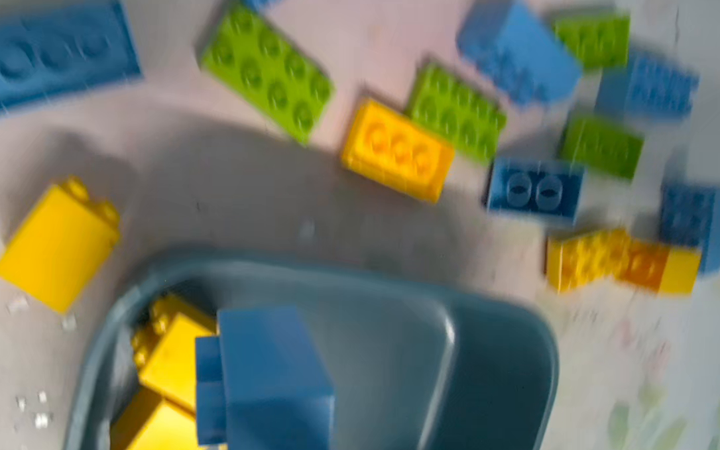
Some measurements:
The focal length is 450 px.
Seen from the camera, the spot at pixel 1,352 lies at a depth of 17.4 centimeters.
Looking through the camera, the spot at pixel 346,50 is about 24.2 centimeters away.
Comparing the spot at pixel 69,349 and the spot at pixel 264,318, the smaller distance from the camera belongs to the spot at pixel 264,318.
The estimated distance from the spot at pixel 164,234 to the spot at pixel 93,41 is 8.7 centimeters.
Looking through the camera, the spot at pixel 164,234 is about 20.5 centimeters away.
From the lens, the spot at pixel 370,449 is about 30.3 centimeters away.
